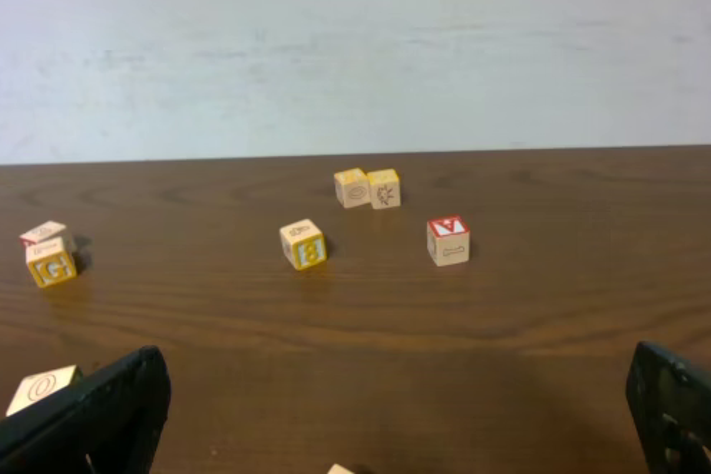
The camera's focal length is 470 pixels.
**Question:** Along the approach direction, how far is the pale block near (50, 261) past the fingertips?
**Answer:** 27.9cm

**Question:** How far must the arm move sideways so the gripper is aligned with the pale block near (50, 261)?
**Answer:** 30.0cm to the left

